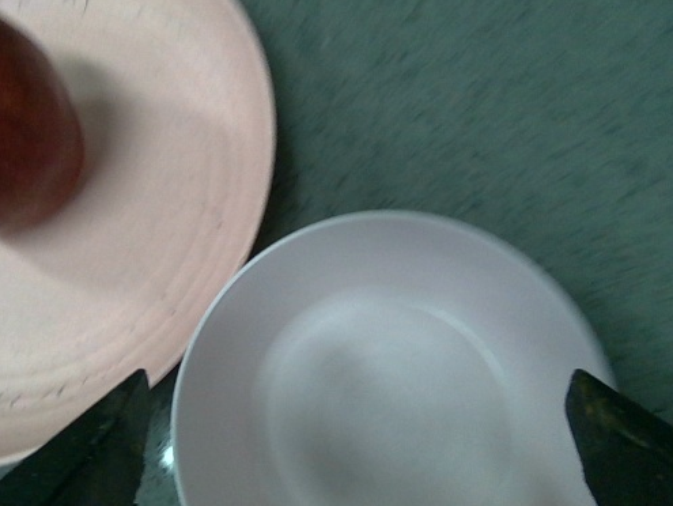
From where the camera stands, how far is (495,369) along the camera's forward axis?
19.5 centimetres

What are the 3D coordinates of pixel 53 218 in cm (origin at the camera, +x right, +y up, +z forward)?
(-11.9, 1.5, 22.1)

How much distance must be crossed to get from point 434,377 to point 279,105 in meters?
0.129

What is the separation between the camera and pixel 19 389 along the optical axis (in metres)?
0.200

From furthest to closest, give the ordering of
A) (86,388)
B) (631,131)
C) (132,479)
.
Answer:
(631,131), (86,388), (132,479)

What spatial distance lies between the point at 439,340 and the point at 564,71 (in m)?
0.123

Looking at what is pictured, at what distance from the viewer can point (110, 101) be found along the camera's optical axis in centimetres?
23.6

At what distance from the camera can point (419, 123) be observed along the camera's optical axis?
0.226 metres

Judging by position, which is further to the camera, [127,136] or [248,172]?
[127,136]

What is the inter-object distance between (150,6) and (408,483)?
23.0 cm

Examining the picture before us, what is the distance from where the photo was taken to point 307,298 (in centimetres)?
19.0

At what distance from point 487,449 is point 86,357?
0.152 m

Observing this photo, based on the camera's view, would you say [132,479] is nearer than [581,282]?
Yes

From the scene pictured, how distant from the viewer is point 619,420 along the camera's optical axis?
8.8cm

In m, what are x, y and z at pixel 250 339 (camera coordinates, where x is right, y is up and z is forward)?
(-0.029, -0.029, 0.182)

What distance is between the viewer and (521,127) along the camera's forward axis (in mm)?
223

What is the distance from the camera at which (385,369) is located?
0.654ft

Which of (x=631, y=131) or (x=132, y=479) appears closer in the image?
(x=132, y=479)

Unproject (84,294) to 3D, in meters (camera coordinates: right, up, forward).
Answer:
(-0.101, -0.017, 0.211)

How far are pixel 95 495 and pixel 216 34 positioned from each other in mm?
197

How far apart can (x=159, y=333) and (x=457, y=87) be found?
15.6 cm

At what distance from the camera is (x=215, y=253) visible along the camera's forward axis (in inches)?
8.12

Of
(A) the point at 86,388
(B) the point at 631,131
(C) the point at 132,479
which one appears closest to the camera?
(C) the point at 132,479
